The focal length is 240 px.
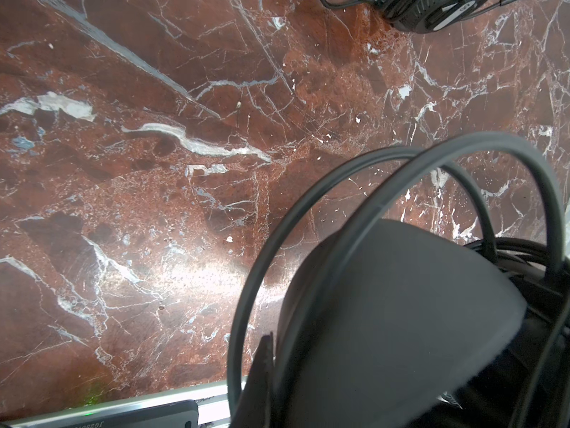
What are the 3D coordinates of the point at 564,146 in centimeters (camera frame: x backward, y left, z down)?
(-49.8, -57.0, -12.9)

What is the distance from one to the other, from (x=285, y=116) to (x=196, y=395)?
0.946ft

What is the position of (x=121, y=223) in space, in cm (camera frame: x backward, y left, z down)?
(-19.8, 13.7, 0.7)

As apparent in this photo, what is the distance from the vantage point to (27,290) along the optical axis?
18.0 centimetres

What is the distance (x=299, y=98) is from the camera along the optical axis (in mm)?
244

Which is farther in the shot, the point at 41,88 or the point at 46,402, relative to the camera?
the point at 46,402

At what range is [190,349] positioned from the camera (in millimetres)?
243

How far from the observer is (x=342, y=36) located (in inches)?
9.90

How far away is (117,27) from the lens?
0.175 metres

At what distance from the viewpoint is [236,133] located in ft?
0.735

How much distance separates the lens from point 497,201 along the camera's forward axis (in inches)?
16.96

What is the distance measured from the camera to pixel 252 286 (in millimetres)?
100

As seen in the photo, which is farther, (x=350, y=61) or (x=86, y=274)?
(x=350, y=61)

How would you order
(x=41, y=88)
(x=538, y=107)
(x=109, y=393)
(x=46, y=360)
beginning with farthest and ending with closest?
(x=538, y=107)
(x=109, y=393)
(x=46, y=360)
(x=41, y=88)

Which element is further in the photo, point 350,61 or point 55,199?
point 350,61

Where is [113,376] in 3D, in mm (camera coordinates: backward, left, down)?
(-217, 157, 139)

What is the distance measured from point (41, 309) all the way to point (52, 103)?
14.7 centimetres

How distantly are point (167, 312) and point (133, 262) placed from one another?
0.056 metres

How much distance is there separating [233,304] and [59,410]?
16.4 cm

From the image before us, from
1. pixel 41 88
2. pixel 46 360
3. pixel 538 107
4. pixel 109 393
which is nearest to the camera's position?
pixel 41 88

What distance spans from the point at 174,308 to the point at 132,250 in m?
0.065

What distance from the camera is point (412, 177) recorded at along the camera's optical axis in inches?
2.66

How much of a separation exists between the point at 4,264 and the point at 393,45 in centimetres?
41.1
